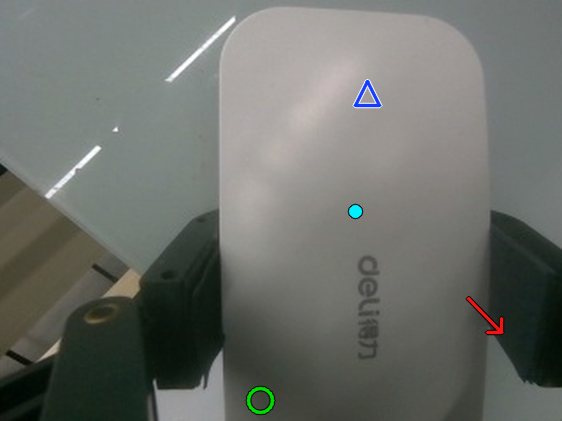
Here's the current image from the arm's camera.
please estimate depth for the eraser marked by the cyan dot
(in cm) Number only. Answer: 8.3
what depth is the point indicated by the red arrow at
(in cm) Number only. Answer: 8.0
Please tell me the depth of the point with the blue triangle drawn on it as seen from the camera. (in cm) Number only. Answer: 8.5
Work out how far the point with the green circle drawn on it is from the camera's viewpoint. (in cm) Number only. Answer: 8.6
